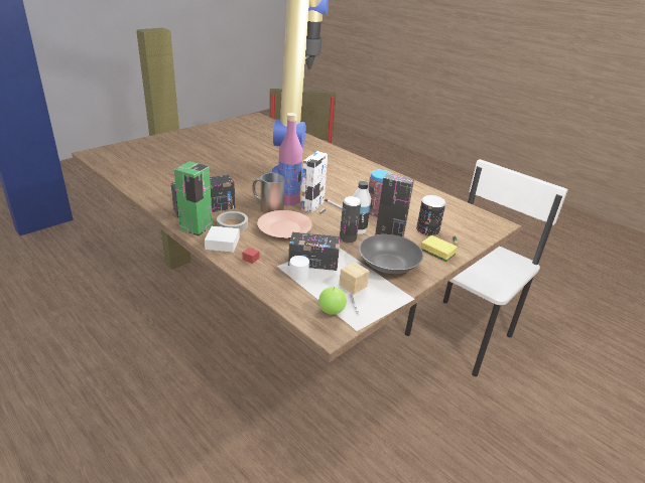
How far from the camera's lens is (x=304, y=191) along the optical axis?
161.7 cm

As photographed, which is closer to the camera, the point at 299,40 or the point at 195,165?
the point at 195,165

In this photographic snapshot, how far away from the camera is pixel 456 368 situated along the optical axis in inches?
93.33

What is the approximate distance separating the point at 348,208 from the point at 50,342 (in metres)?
1.72

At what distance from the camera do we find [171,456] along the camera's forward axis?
1889 mm

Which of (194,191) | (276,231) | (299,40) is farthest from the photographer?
(299,40)

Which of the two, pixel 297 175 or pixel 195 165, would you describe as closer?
pixel 195 165

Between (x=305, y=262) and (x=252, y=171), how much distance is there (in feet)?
2.25

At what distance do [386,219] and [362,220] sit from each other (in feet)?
0.24

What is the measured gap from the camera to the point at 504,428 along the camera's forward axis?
2.10 meters

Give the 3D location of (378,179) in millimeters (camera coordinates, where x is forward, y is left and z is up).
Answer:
(1581, -177, 196)

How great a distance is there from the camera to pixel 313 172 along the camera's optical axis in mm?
1567

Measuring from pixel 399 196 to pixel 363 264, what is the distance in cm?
22.6

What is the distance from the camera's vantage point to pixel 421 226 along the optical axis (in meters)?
1.56

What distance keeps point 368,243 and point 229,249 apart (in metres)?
0.40

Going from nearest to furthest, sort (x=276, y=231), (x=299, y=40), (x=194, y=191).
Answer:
1. (x=194, y=191)
2. (x=276, y=231)
3. (x=299, y=40)

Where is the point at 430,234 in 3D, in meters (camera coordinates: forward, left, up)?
(1.561, -0.339, 0.020)

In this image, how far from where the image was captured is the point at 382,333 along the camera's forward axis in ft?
8.35

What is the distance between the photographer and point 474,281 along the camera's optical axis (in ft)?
7.19

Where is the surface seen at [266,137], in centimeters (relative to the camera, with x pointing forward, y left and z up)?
(219.8, 24.6, 45.9)

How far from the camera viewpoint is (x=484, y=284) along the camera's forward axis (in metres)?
2.18

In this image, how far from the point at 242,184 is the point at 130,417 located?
106.6 cm

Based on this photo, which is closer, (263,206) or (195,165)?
(195,165)
